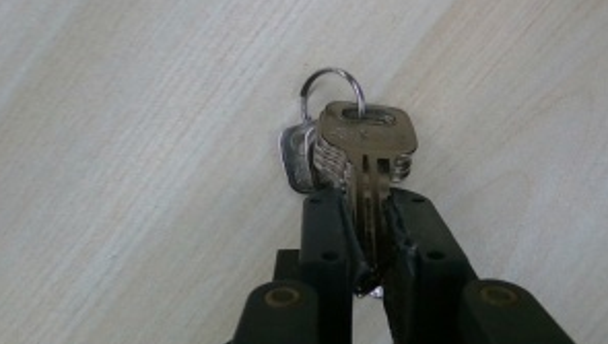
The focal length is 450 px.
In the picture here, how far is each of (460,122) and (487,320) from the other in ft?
0.266

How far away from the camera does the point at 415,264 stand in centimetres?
7.1

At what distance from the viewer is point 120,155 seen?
0.130 m

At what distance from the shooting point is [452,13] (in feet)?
0.424

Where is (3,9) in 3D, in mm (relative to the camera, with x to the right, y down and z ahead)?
(-84, -45, 130)

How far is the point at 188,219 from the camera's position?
13.0cm

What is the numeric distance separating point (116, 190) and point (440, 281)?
0.319 feet

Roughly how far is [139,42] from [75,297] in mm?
76

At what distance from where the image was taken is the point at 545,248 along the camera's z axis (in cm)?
12.9

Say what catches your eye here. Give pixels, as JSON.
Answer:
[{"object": "metal ring", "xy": [334, 87]}]

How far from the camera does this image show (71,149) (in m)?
0.130

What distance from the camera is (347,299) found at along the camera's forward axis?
2.71 inches

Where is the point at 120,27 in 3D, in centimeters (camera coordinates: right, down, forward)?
(-5.1, -4.0, 13.0)

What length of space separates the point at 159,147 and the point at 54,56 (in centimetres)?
3.9

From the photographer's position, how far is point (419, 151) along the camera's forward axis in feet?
0.424
